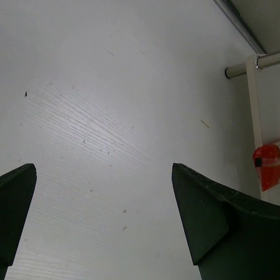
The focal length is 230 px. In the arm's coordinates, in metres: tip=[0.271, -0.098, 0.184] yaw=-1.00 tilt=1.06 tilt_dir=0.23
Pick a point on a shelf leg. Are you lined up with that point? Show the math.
Shelf leg: at (255, 99)
Going straight down, the gripper lands at: (39, 164)
Gap right in the image ≈ 0.405 m
Gap up in the image ≈ 0.124 m
Image right, in the arm's axes = (cos(yaw), sin(yaw)) = (cos(-1.00), sin(-1.00)) = (0.540, -0.841)
Image up, in the arm's axes = (-sin(yaw), cos(yaw)) = (0.841, 0.540)
Move = gap right * image right + gap up * image up = 0.405 * (0.540, -0.841) + 0.124 * (0.841, 0.540) = (0.323, -0.274) m
Target = tip + move = (0.271, -0.098) + (0.323, -0.274) = (0.594, -0.372) m
Length of the move = sqrt(0.323^2 + (-0.274)^2) = 0.424 m
Lined up (within 0.02 m)? 0.424 >= 0.02, so no
